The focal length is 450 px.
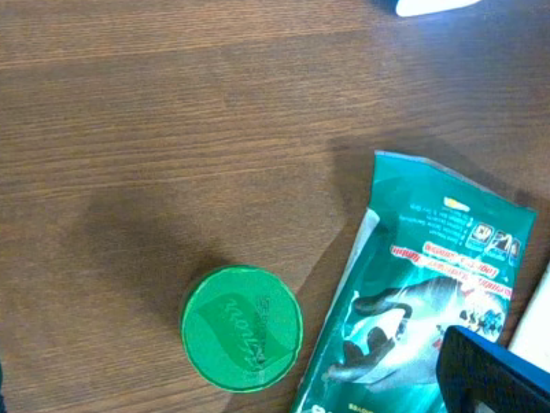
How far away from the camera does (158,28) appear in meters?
0.340

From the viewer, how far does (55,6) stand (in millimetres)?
325

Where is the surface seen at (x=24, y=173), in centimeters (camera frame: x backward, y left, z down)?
(-30.1, 18.1, -2.4)

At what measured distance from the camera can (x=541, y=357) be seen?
0.342 m

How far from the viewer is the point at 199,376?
30.9cm

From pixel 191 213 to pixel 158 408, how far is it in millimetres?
137

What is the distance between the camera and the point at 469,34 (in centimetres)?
40.0

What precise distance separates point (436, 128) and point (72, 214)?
29.4cm

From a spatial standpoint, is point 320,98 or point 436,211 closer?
point 436,211

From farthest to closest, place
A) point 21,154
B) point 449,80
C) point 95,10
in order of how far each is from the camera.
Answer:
point 449,80, point 95,10, point 21,154

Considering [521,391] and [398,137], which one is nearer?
[521,391]

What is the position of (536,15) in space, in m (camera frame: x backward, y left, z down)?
(-0.418, -0.230, -0.169)

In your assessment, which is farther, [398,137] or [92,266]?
[398,137]

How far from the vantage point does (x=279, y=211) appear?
1.112ft

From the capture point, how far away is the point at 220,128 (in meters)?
0.339

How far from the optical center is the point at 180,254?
1.044 ft

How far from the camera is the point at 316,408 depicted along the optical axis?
0.306 metres

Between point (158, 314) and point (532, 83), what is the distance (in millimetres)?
366

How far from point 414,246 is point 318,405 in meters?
0.128

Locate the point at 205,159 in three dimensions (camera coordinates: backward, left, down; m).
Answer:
(-0.332, 0.053, -0.035)

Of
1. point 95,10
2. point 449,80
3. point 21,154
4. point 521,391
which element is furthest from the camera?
point 449,80

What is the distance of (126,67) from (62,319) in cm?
19.1

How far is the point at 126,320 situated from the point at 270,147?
0.166 metres
